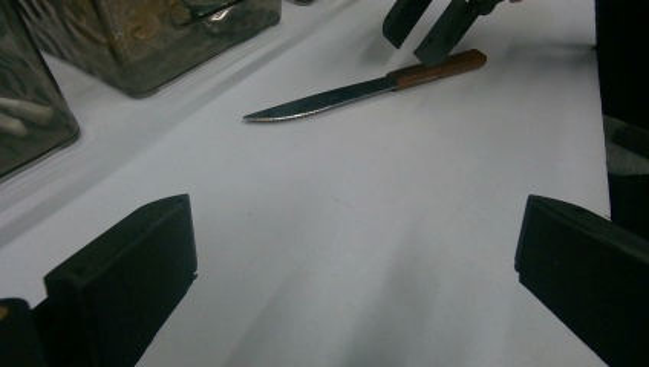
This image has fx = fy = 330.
[request] How far into the scene is pixel (179, 286), counting from the camera? No need to be exact. Answer in a sentence.
[reply] Pixel (179, 286) appears at a camera distance of 0.08 metres.
[request] At what distance from the camera does the knife at pixel (337, 100) appear? No need to be exact. Answer in a sentence.
[reply] The camera is separated from the knife at pixel (337, 100) by 0.22 metres.
[request] So which is further, pixel (32, 80) or pixel (208, 350)? Answer in a sentence.
[reply] Out of pixel (32, 80) and pixel (208, 350), the one further from the camera is pixel (32, 80).
